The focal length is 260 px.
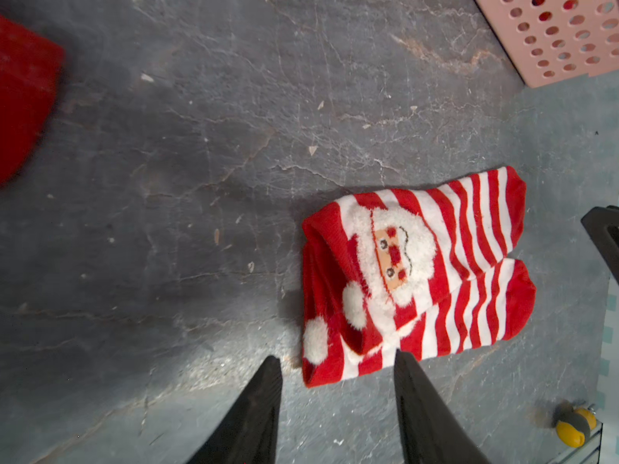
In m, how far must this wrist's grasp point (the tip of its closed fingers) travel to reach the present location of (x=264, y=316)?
0.05

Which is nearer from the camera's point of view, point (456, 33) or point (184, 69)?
point (184, 69)

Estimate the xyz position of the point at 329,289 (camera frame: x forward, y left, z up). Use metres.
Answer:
(0.137, -0.011, -0.028)

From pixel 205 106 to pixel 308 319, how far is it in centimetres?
11.0

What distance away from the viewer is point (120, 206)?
0.11 m

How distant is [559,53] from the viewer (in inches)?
7.86

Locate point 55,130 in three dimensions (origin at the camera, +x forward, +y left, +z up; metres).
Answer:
(0.100, 0.088, 0.033)

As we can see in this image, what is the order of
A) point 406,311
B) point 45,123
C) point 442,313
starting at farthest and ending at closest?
point 442,313, point 406,311, point 45,123

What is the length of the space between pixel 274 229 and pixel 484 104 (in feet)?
0.72

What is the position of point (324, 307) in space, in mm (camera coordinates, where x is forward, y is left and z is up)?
(139, -9, -38)

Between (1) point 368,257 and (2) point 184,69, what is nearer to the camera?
(2) point 184,69

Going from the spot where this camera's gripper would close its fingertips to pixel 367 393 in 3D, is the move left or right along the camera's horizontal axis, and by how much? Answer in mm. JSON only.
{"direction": "right", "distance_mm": 30}

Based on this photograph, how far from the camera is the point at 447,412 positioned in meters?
0.07

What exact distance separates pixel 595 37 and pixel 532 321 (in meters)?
0.27

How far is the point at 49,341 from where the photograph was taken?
104 millimetres

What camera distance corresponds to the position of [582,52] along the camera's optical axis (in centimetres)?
19.1

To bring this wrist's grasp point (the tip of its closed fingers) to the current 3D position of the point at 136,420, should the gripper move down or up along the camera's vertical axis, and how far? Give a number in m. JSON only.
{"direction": "down", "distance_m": 0.025}

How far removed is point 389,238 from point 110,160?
13.2cm

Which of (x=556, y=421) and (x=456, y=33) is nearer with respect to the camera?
(x=456, y=33)

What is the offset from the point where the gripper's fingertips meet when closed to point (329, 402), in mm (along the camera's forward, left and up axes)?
(65, -3, -49)

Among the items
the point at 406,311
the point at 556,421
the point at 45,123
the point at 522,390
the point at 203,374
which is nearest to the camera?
the point at 45,123

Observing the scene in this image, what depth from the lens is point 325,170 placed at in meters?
0.15

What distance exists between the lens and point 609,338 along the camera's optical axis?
453 mm

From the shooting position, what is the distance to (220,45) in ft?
0.40

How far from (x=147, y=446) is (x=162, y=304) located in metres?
0.06

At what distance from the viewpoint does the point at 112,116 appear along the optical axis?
10.6 cm
